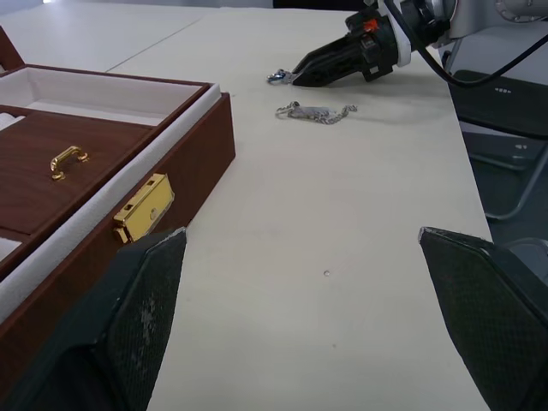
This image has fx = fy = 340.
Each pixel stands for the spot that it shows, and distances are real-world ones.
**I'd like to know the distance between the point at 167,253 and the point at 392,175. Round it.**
7 inches or so.

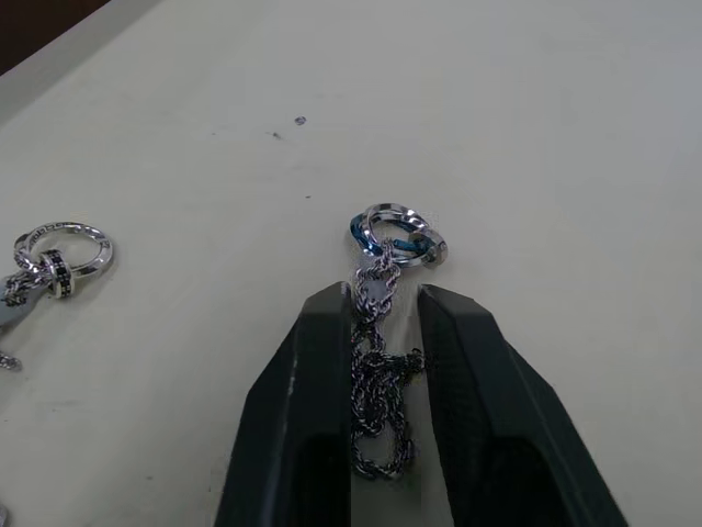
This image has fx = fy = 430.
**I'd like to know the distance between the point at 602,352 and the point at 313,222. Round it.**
3 inches or so.

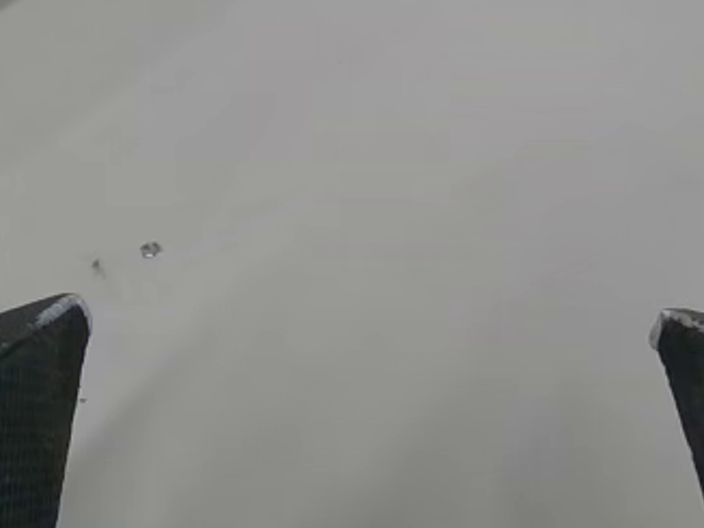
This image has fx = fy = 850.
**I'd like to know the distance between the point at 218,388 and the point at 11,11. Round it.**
5 inches or so.

